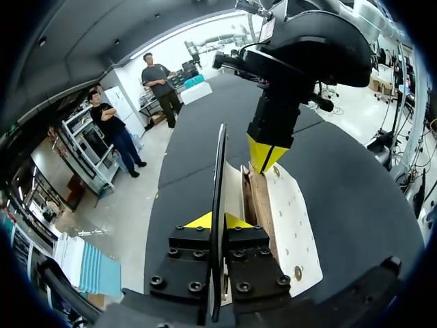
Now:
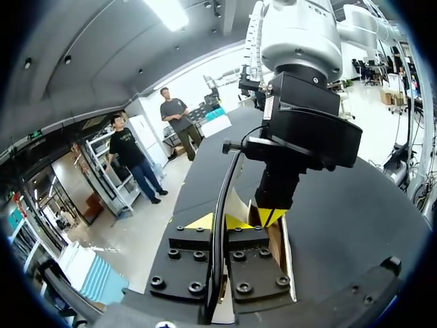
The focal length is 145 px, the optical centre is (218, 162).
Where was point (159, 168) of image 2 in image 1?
[136, 139]
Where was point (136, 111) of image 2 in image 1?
[112, 82]
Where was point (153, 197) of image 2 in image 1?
[132, 170]
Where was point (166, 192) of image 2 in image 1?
[145, 163]
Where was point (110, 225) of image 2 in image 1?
[94, 205]
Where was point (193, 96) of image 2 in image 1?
[171, 63]
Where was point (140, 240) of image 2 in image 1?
[124, 216]
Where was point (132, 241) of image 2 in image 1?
[116, 219]
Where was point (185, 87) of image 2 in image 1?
[163, 54]
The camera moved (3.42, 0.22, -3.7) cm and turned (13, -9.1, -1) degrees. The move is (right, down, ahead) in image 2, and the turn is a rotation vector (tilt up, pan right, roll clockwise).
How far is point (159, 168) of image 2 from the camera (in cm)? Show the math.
In image 1: (136, 139)
Lens distortion: too large to triangulate
Estimated depth ~ 398.1 cm
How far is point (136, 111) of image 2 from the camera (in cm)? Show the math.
In image 1: (112, 82)
Lens distortion: too large to triangulate
Estimated depth ~ 481.5 cm
